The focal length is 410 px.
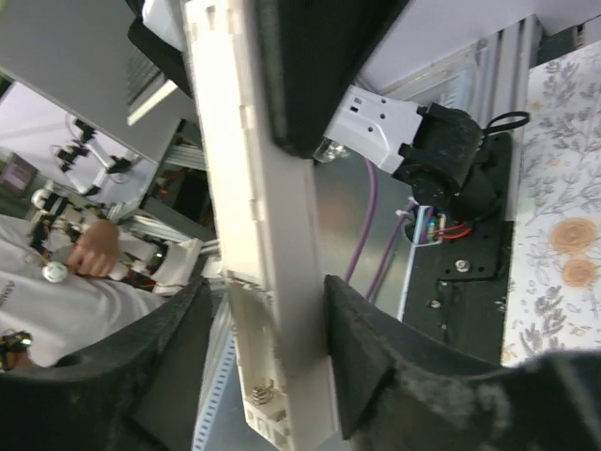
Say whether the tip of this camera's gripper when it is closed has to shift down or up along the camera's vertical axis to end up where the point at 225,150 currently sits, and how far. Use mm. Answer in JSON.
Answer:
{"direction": "up", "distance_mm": 42}

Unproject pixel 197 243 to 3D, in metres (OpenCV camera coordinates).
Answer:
(-0.272, 0.048, 1.051)

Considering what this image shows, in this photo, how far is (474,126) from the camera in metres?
0.42

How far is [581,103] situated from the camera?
0.48 meters

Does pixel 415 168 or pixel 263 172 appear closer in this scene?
pixel 263 172

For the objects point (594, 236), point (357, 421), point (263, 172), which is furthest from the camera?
point (594, 236)

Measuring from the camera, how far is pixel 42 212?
2.948ft

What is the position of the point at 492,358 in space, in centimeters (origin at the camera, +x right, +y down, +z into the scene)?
(18.9, 13.2, 41.3)

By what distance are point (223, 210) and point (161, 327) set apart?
0.161ft

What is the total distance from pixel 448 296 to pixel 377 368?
1.433ft

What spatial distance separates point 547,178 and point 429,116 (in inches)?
6.28

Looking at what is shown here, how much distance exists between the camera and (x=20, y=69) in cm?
181.6

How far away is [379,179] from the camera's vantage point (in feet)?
2.23

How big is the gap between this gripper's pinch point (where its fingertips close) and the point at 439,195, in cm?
33.7

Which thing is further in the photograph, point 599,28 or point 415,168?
point 599,28

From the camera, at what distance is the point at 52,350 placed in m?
0.81

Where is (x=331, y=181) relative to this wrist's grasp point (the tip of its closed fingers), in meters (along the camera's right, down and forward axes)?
(0.070, -0.103, 0.636)

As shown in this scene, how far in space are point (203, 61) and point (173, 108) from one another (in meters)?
2.22

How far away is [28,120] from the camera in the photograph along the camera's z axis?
6.759ft

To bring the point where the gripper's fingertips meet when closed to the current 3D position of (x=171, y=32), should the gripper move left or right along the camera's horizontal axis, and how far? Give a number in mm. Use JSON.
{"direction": "left", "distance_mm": 109}

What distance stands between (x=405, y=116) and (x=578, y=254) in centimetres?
21.2

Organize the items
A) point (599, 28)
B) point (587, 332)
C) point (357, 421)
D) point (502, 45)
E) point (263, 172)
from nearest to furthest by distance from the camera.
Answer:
point (357, 421), point (263, 172), point (587, 332), point (599, 28), point (502, 45)

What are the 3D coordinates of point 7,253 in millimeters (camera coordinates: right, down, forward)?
(-638, 60, 828)

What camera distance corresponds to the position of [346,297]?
0.380 feet

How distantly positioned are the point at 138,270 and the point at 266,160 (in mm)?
1025

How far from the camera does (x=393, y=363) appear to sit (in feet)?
0.23

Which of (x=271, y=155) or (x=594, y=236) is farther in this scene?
(x=594, y=236)
